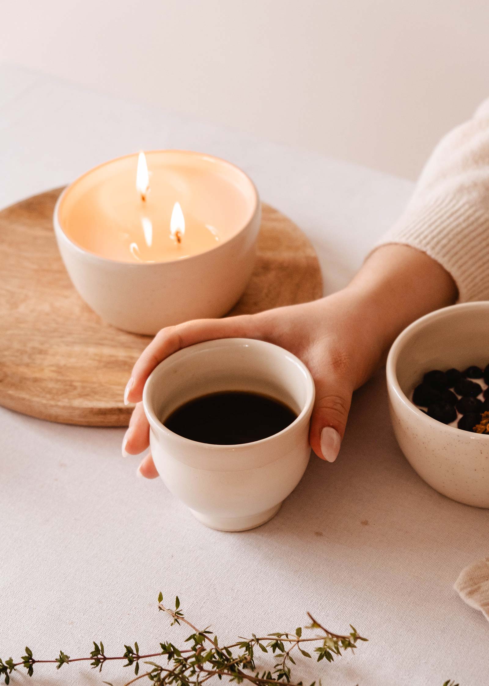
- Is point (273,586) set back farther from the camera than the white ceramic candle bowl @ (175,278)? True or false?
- False
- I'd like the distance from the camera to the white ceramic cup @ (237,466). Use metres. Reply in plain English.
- The z-distance from the camera to the white ceramic cup @ (237,466) is 0.475 metres.
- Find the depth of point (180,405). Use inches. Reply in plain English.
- Point (180,405) has a depth from the camera of 20.7 inches.
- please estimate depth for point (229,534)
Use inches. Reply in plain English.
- Point (229,534) has a depth from the camera of 20.5 inches.
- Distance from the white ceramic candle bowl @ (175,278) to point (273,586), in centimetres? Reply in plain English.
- The real-world distance between point (273,586) and the white ceramic candle bowl @ (175,278) is approximately 19.0 centimetres.
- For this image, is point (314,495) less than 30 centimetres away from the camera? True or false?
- False
